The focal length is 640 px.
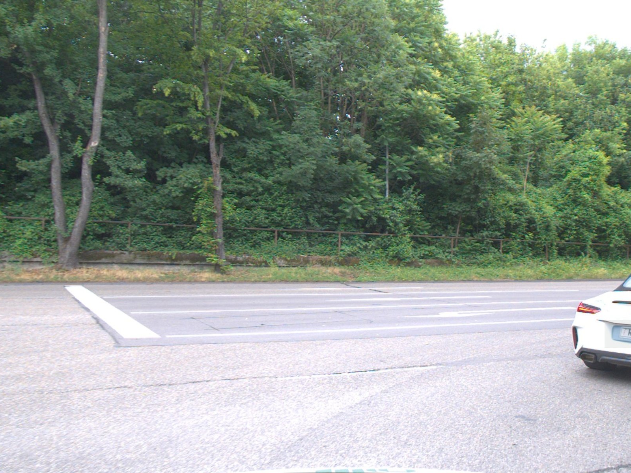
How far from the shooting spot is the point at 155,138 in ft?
69.4

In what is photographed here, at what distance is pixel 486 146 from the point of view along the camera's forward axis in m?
24.9

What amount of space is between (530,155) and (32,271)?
20211mm

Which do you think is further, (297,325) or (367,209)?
(367,209)

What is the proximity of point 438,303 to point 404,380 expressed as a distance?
824cm

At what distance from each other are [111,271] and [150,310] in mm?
7531

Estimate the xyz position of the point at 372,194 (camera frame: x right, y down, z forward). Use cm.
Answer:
(221, -157, 2459)

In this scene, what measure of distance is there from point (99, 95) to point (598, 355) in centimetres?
1567

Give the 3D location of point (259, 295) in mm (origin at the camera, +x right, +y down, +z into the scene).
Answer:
(-1448, 1450, 16542)

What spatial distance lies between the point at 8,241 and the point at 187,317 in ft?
32.6

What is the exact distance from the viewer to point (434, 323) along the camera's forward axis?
1168cm

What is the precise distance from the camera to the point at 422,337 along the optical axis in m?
10.1

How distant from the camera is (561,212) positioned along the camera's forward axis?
2783 cm

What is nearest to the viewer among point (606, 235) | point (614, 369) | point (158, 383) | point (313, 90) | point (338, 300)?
point (158, 383)

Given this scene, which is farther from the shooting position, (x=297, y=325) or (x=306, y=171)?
(x=306, y=171)

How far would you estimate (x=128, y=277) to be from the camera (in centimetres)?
1893

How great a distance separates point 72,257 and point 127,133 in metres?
4.25

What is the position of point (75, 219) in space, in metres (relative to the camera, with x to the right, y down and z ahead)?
(-7.19, -0.49, 19.27)

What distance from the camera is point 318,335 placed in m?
9.99

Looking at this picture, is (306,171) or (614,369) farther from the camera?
(306,171)

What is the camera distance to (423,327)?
11117mm

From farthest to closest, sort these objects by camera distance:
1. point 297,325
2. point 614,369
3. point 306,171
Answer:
point 306,171, point 297,325, point 614,369

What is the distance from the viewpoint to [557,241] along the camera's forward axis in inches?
1084
